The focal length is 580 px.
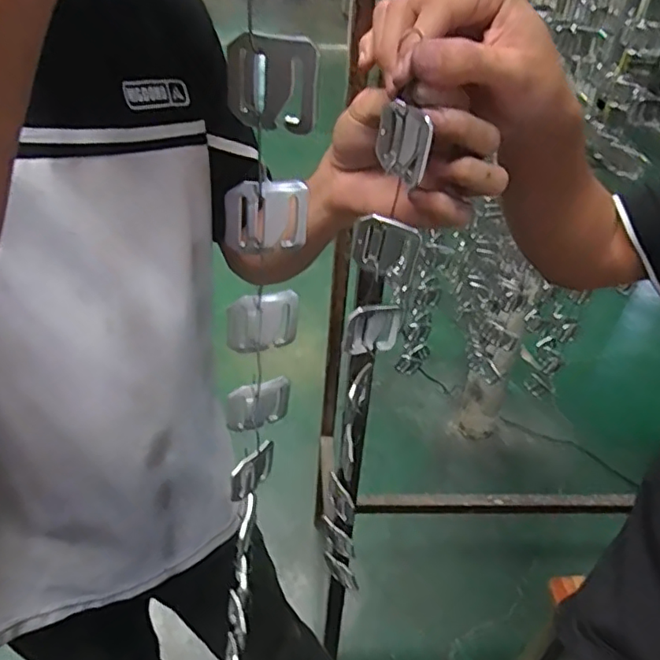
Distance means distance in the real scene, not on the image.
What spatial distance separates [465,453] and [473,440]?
50 millimetres

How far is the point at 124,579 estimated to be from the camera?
603 millimetres

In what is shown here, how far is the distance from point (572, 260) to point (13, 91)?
0.446 metres

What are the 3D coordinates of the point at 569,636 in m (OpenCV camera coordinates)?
(0.259, 0.332, 0.628)

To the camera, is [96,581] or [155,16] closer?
[155,16]

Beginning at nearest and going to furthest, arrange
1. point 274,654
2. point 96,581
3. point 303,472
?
point 96,581
point 274,654
point 303,472

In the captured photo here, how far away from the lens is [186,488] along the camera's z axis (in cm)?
61.4

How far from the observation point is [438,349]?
2236 mm

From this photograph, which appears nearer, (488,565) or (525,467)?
(488,565)

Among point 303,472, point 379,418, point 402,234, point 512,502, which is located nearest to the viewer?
point 402,234

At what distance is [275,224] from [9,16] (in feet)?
0.443

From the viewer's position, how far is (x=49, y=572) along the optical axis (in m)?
0.543

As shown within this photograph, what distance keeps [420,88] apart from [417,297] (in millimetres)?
523

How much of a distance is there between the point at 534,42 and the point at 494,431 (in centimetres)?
170.1

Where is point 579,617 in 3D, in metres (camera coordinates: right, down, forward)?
(0.267, 0.309, 0.622)

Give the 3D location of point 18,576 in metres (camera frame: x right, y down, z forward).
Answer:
(-0.282, 0.223, 0.525)

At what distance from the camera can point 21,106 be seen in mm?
231

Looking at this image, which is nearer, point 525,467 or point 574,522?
point 574,522

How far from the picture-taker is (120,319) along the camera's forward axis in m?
0.492

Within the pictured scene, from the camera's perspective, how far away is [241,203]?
0.281m

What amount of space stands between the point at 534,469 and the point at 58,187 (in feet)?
5.826

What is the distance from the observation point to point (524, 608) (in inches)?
55.82

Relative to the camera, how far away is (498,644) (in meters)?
1.364
